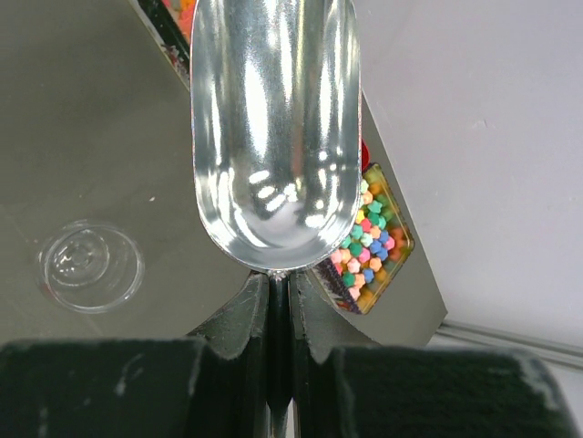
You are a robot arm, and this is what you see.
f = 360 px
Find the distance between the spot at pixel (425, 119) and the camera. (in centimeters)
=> About 56.2 centimeters.
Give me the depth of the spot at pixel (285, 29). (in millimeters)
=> About 116 millimeters.
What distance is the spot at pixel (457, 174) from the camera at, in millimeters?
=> About 577 millimeters.
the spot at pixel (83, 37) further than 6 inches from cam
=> Yes.
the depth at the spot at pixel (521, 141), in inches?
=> About 19.2 inches.
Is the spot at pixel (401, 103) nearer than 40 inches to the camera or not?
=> Yes.
